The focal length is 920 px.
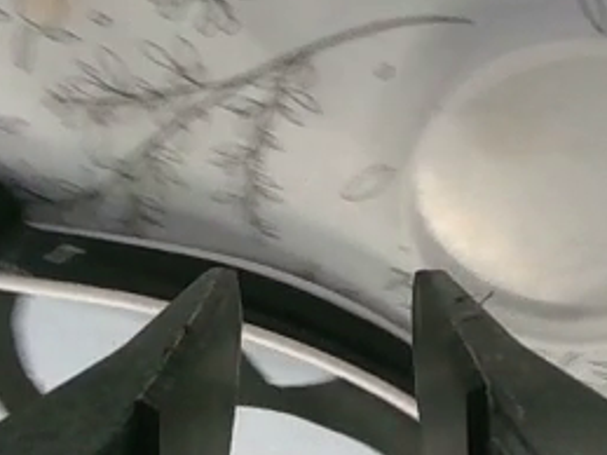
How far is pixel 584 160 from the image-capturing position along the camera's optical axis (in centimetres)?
16.8

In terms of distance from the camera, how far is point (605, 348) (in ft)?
0.628

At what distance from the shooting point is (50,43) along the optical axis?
0.567 feet

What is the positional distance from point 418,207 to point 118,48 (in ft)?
0.213

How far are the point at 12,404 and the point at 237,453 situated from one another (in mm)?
49

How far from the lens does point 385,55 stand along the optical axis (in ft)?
0.534

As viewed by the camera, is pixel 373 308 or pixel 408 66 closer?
pixel 408 66

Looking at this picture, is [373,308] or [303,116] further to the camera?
[373,308]

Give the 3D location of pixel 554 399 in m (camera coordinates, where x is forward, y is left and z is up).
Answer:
(0.091, -0.025, -0.017)

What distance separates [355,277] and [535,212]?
0.131 feet

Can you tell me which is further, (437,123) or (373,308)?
(373,308)

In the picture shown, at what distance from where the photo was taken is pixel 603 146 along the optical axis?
6.52 inches

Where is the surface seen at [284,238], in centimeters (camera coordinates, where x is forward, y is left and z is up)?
(18.9, 0.4, -0.2)

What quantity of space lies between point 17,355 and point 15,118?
48mm

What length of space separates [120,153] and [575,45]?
0.090 meters

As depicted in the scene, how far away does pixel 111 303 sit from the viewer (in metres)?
0.176

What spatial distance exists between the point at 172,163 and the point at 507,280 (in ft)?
0.234

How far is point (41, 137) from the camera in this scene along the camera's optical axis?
0.608 ft

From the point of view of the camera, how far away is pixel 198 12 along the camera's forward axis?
16.4 cm

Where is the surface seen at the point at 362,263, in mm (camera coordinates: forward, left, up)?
(190, -12, -7)

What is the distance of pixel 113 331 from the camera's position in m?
0.182
